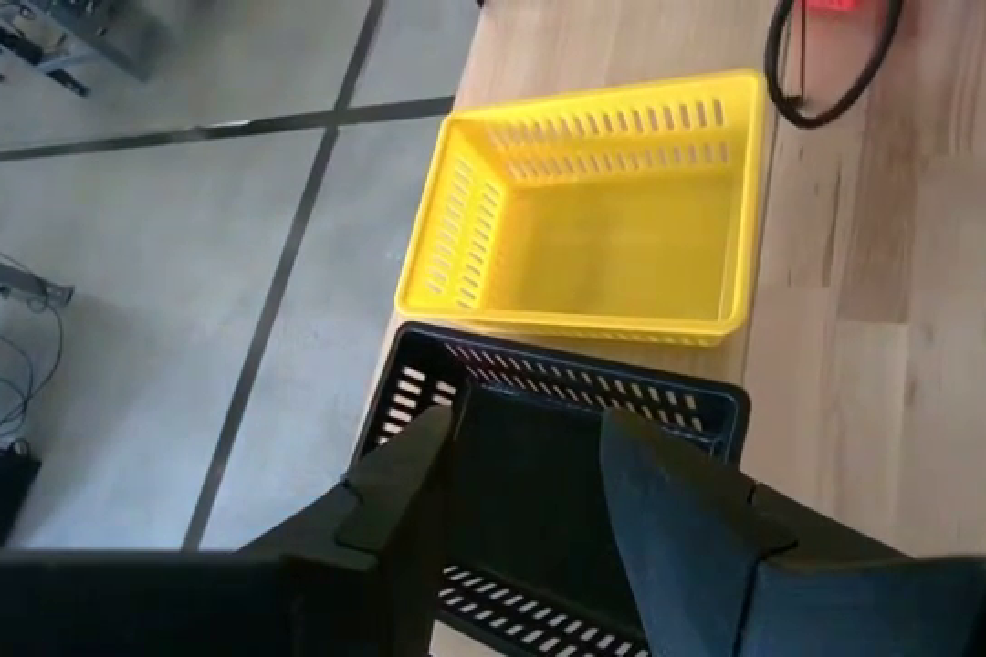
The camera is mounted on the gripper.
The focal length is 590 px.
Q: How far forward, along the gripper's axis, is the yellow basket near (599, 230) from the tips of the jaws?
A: 26.2 cm
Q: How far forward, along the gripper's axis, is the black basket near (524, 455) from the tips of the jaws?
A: 15.1 cm
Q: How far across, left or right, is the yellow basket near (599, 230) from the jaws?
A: Right: 5.9 cm
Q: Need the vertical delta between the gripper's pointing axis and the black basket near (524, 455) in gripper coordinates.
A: Down: 9.7 cm
